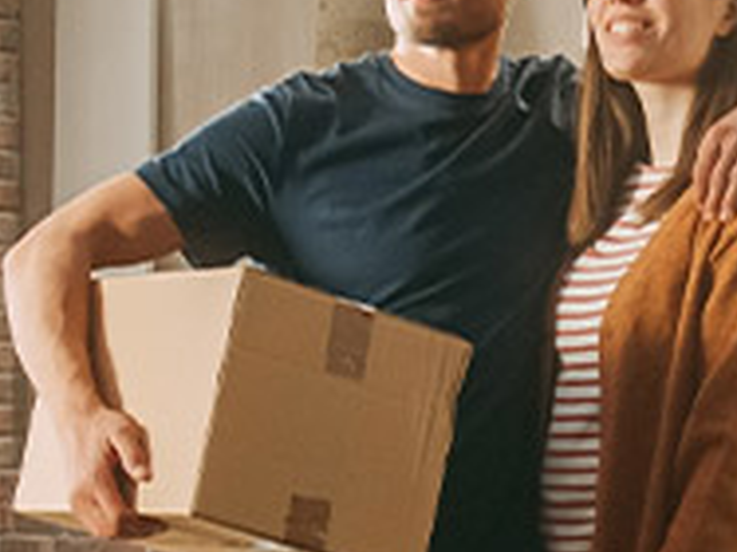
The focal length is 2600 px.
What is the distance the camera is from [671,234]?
2573 mm

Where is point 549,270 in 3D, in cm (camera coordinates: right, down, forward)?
(19, -1, 268)

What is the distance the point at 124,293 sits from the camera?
262 centimetres

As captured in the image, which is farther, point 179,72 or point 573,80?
point 179,72

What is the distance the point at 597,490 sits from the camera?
101 inches

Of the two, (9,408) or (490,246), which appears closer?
(490,246)

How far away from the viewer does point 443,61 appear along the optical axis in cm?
272

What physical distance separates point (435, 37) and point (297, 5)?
3201 millimetres

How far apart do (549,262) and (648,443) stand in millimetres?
239

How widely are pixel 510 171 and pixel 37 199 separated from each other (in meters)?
3.44

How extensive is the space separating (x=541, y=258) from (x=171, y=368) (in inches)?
16.3

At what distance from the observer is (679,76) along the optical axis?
8.71 feet

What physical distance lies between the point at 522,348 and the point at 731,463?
0.87ft

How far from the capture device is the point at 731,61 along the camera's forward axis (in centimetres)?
266

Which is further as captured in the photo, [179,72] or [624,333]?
[179,72]

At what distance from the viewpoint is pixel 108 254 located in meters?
2.71

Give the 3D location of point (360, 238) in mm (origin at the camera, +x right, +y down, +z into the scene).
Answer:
(-8, -39, 2687)

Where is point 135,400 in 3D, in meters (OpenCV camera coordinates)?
(-0.23, 0.12, 2.57)

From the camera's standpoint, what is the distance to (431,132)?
2.70 meters

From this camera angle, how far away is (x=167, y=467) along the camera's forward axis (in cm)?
251

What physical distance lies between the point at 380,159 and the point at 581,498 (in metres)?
0.41
